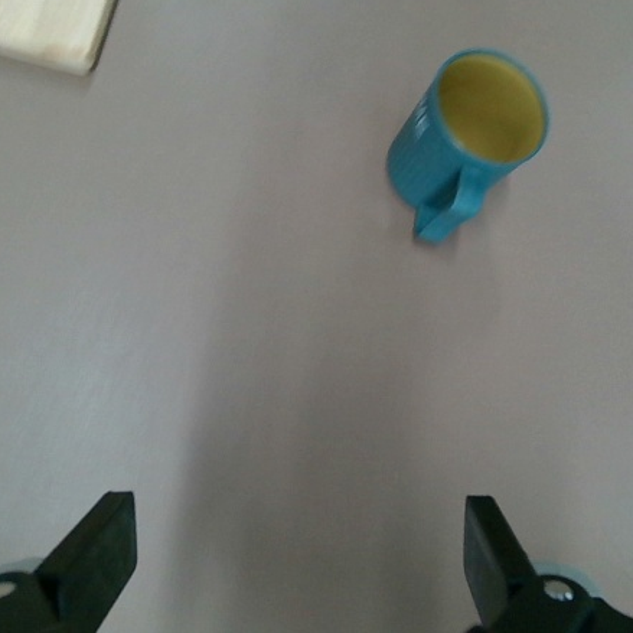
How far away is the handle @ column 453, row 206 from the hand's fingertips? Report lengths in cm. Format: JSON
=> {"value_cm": 23.1}
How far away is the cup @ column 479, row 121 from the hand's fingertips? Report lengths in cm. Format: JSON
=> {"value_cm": 30.6}
